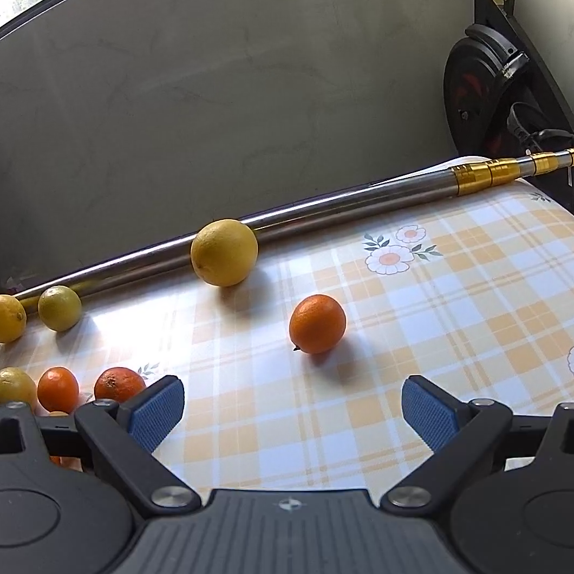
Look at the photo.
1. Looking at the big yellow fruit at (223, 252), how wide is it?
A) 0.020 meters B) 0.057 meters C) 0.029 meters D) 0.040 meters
B)
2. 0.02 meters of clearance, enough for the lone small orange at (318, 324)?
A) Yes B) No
B)
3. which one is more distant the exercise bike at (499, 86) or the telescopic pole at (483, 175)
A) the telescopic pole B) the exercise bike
B)
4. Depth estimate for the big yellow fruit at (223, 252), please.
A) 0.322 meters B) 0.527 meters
A)
